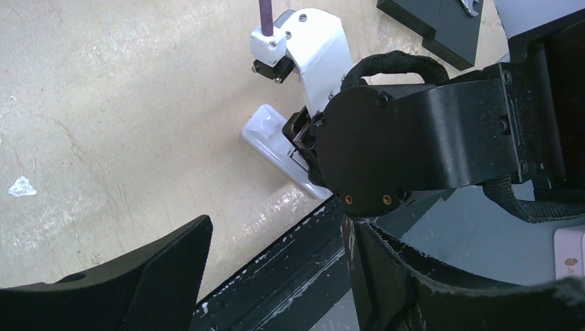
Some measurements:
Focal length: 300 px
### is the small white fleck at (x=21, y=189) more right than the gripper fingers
No

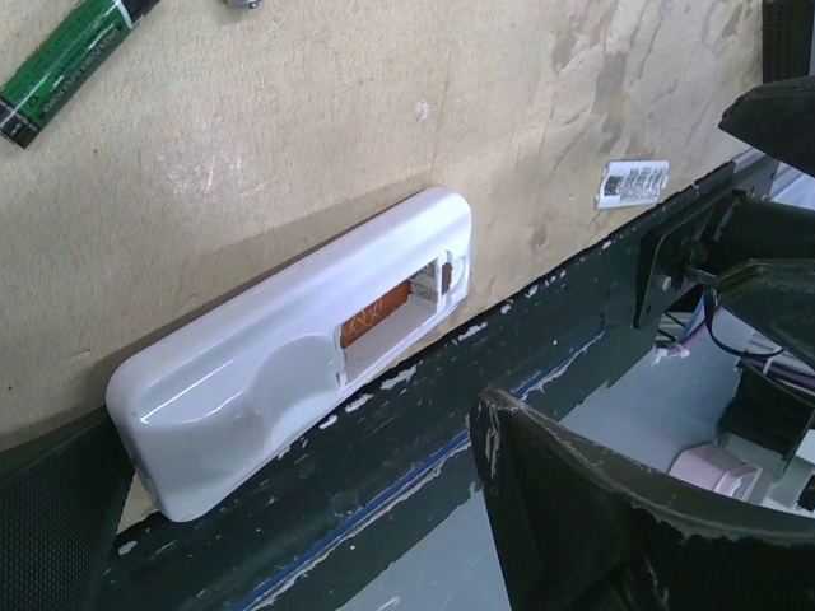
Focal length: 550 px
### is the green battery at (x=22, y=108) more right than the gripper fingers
No

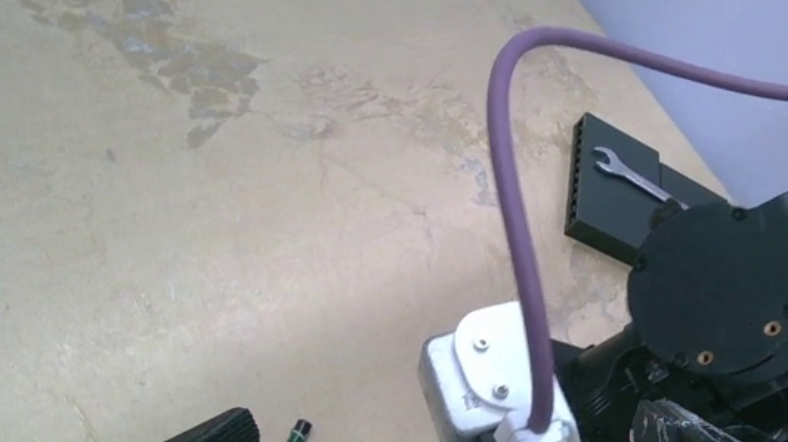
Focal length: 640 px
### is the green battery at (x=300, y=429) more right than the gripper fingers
No

